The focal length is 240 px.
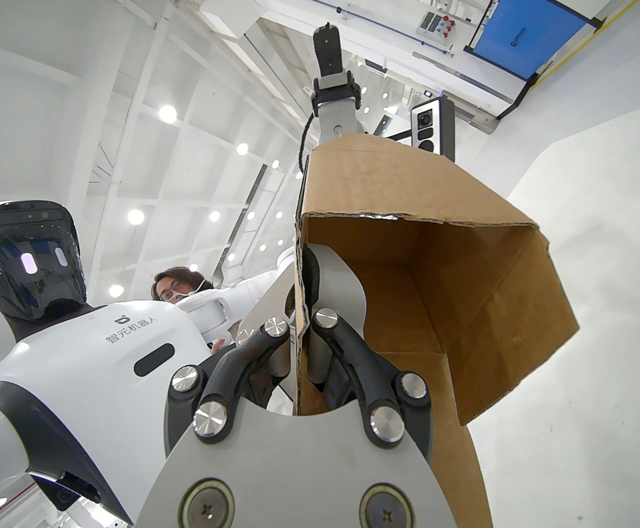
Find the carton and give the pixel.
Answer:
(425,281)

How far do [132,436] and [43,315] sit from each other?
266 mm

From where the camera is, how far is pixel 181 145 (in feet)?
10.48

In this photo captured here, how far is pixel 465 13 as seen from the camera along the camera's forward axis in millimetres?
2886

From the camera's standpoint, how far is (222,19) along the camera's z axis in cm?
232.4

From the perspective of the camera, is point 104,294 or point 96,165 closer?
point 96,165

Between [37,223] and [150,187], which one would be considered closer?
[37,223]

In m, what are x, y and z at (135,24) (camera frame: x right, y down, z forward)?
(-1.624, -2.234, 2.117)

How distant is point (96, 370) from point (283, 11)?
397.0 centimetres

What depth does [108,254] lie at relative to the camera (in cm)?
313.8

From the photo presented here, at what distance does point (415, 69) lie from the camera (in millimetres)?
3237

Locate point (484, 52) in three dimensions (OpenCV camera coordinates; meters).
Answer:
(2.401, -2.734, 2.889)

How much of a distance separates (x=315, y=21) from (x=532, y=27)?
2.51 meters

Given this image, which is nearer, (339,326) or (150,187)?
(339,326)

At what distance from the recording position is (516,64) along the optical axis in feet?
9.16

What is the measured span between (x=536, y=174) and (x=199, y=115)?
3.73 m

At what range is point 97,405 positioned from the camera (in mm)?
281

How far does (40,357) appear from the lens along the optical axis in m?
0.29
